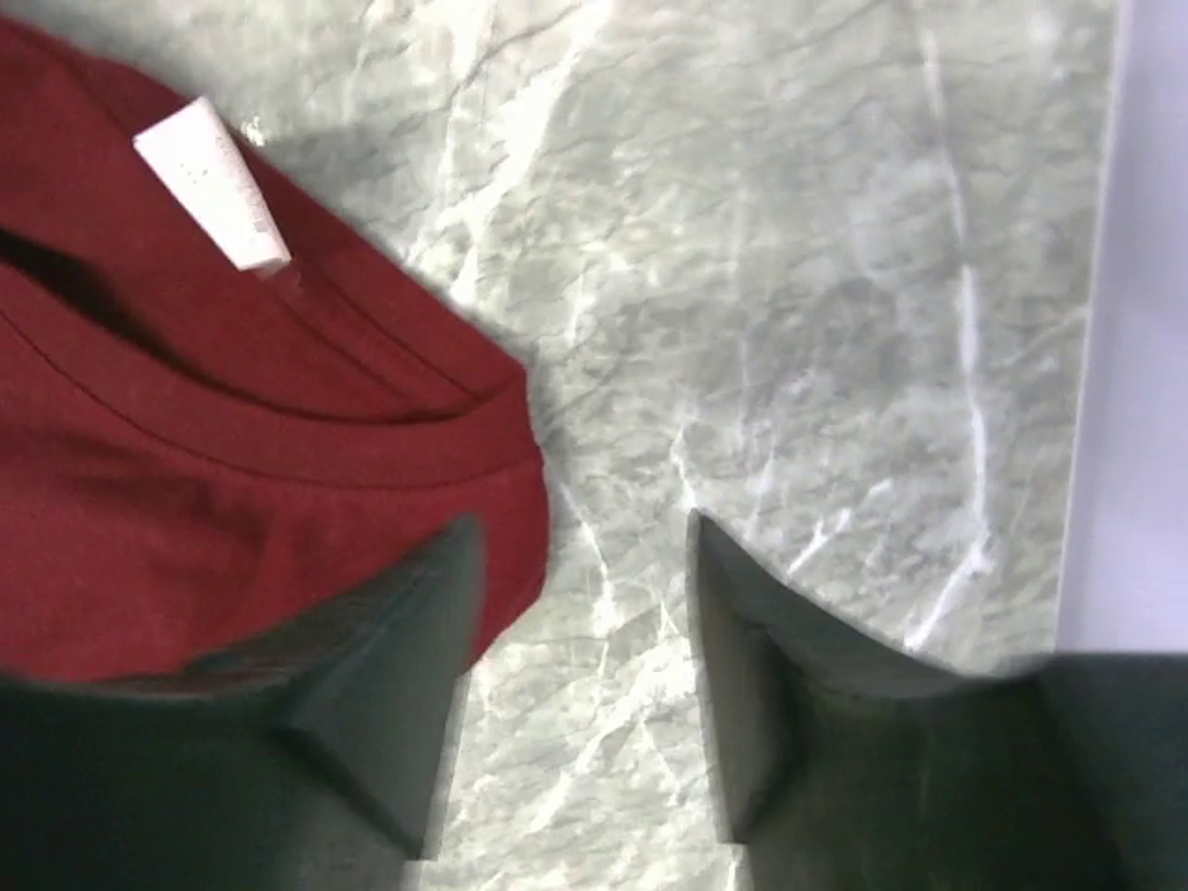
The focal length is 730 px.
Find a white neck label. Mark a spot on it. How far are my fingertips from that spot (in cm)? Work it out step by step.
Where the fingertips would meet: at (582, 532), depth ≈ 14.9 cm
White neck label: at (188, 149), depth ≈ 15.1 cm
Ahead = object depth - fingertip depth = 15.1 - 14.9 = 0.2 cm
Right of the fingertips ≈ -8.3 cm
Down from the fingertips ≈ -8.0 cm
Straight-line distance = √(ahead² + right² + down²) = √(0.2² + (-8.3)² + (-8.0)²) = 11.5 cm
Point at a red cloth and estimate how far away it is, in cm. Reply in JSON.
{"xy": [229, 444], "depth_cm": 18.1}
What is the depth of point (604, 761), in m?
0.248
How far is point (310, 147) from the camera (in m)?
0.172
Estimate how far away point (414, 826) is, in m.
0.096
